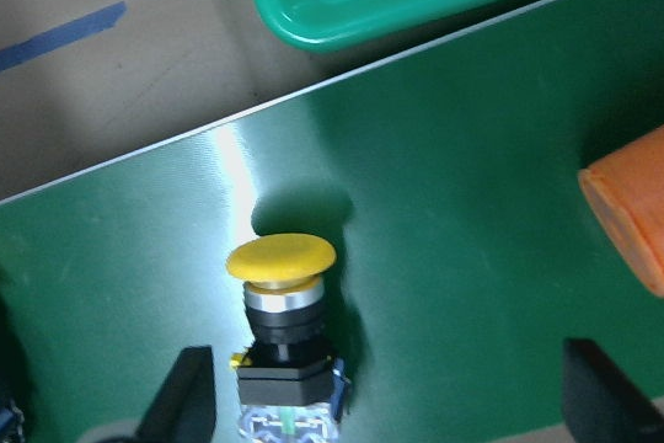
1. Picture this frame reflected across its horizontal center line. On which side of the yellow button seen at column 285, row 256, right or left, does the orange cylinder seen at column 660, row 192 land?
right
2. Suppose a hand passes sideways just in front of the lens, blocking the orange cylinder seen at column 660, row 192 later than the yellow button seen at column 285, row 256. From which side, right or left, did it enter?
left
